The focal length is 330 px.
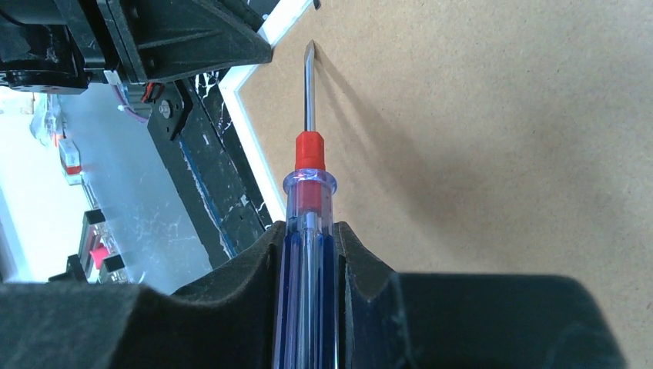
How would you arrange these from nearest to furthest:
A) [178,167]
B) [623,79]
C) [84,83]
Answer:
[623,79]
[84,83]
[178,167]

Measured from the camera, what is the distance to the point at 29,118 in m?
0.787

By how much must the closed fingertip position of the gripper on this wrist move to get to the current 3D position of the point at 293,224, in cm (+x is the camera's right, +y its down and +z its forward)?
(-0.5, -0.4, -1.9)

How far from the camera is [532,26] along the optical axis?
126 millimetres

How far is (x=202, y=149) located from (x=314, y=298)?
28.2 cm

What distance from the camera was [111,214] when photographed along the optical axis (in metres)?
0.645

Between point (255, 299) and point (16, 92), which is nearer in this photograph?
point (255, 299)

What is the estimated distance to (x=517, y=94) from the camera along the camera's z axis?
0.134m

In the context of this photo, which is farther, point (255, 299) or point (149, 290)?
point (255, 299)

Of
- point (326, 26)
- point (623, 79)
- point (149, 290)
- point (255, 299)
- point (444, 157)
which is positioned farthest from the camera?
point (326, 26)

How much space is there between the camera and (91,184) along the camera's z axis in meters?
0.703

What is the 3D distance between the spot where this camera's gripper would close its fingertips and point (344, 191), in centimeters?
6.4

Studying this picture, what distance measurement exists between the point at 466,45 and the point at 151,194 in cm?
45.0

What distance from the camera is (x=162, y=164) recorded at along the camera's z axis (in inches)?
16.29

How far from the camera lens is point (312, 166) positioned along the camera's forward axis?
0.146m

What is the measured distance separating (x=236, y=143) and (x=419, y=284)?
28.2cm

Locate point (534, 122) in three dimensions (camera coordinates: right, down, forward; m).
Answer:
(0.083, -0.026, 0.132)

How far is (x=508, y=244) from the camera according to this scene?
0.491 ft

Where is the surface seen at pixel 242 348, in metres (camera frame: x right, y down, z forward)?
(-0.017, 0.032, 0.066)

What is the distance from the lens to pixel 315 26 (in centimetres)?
19.6

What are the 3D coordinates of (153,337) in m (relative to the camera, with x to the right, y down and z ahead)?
(-0.020, 0.017, 0.038)

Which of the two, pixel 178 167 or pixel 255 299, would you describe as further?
pixel 178 167

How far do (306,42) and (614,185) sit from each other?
0.169 metres

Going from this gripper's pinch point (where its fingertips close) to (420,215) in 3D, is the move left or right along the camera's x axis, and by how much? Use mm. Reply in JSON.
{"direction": "right", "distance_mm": 57}

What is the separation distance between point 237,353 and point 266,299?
29mm

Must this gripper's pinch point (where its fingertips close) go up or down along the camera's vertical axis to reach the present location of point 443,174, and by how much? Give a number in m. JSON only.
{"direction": "up", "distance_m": 0.024}

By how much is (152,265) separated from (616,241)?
0.575m
